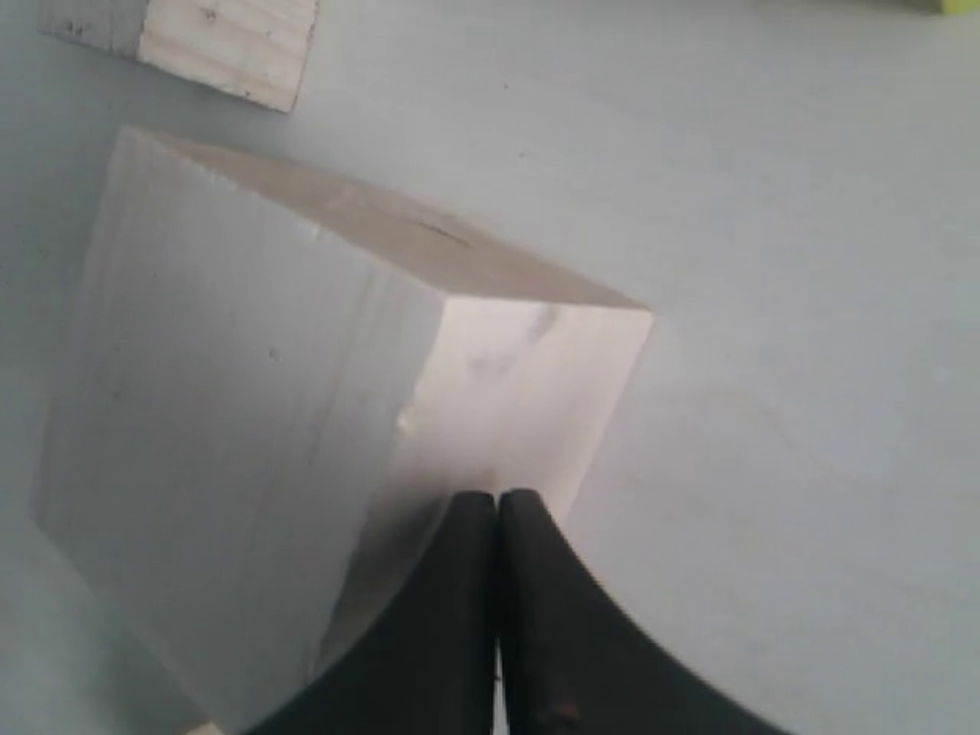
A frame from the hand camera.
### How much should the hand move in the plane perpendicular to the gripper's axis to point right at the small wooden cube at [239, 46] (m)? Format: JSON Positive means right and up.
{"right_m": -0.066, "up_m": 0.076}

### How far does the hand need to go straight ahead to be even with the small wooden cube at [239, 46] (m)? Format: JSON
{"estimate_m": 0.116}

### What's the distance from the claw tips to the large pale wooden cube at [308, 359] (m)? Format: JSON
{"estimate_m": 0.042}

